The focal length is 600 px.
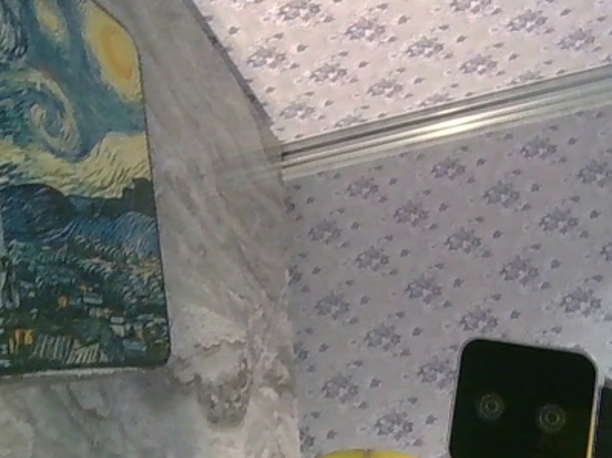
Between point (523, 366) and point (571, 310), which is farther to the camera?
point (571, 310)

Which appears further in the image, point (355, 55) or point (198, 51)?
point (355, 55)

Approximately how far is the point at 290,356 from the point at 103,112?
49.4 cm

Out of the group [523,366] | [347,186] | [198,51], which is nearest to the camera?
[523,366]

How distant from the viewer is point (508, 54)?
77.4 cm

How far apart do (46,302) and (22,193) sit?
0.040 meters

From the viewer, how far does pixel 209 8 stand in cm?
68.3

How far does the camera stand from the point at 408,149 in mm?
880

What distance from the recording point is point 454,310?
743 millimetres

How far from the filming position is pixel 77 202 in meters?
0.249

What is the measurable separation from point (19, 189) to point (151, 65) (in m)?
0.337

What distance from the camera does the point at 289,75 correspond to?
0.790 metres

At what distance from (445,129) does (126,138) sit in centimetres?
64.3

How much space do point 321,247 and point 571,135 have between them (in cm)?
37.6

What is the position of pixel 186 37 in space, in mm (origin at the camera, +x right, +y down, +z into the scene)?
(-119, -191, 619)

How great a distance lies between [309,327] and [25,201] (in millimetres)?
598

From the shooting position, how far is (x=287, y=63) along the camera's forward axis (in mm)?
770

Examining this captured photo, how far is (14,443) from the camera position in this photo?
30.2 centimetres

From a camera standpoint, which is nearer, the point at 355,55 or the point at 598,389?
the point at 598,389

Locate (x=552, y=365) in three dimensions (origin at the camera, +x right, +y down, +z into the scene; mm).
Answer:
(67, 37, 158)

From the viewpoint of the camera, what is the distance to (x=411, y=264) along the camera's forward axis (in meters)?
0.796

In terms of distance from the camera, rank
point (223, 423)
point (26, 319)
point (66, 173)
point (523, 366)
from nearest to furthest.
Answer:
point (523, 366), point (26, 319), point (66, 173), point (223, 423)

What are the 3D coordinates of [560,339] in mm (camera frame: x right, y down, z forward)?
(300, 130, 685)
